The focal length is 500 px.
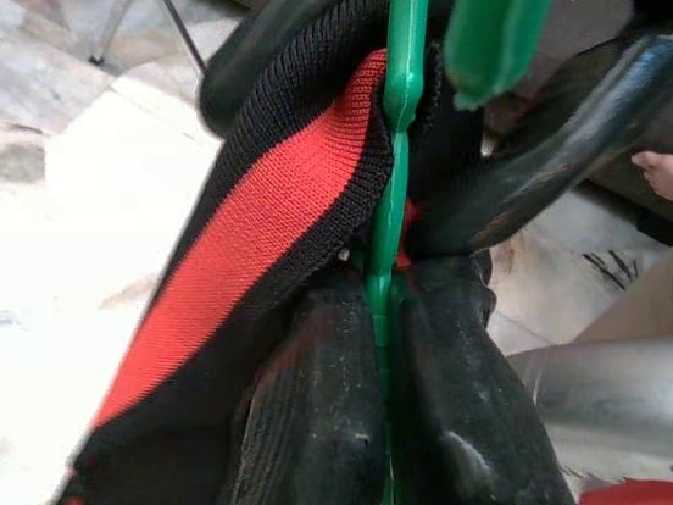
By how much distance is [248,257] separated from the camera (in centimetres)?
9.0

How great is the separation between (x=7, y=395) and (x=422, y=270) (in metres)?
0.931

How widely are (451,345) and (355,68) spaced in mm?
51

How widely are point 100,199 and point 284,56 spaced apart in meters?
1.053

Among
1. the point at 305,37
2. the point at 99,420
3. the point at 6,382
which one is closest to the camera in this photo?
the point at 305,37

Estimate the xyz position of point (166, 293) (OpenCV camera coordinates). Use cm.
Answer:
(-3.6, 0.9, 10.6)

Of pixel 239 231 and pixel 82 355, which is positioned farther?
pixel 82 355

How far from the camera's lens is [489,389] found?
0.197ft

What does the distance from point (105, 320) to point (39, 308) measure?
117 millimetres

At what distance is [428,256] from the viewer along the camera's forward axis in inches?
3.76

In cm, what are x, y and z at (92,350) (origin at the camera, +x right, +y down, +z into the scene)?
(-42.8, 17.2, 86.3)

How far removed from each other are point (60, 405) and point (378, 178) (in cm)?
90.0

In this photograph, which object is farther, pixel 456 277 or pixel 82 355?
pixel 82 355

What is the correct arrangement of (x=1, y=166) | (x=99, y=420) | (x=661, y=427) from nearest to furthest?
(x=99, y=420)
(x=661, y=427)
(x=1, y=166)

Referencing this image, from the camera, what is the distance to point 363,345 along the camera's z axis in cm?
6.8

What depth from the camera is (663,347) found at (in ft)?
1.098

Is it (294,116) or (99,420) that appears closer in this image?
(294,116)

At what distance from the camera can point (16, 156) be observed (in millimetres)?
1037

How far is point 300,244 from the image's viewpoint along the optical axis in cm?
8.5

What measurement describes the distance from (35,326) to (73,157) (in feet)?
1.273

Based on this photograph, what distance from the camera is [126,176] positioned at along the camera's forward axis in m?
1.062

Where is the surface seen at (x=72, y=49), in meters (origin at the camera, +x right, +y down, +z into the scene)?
(-0.666, -0.512, 1.237)

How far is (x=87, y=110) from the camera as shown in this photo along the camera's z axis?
3.742 ft
